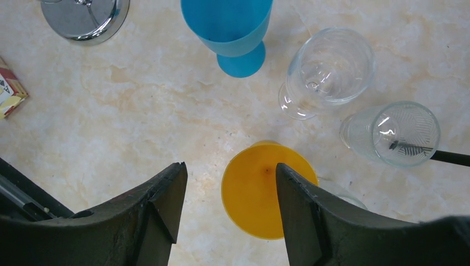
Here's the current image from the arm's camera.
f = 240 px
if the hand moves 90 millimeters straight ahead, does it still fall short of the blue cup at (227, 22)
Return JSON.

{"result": true}

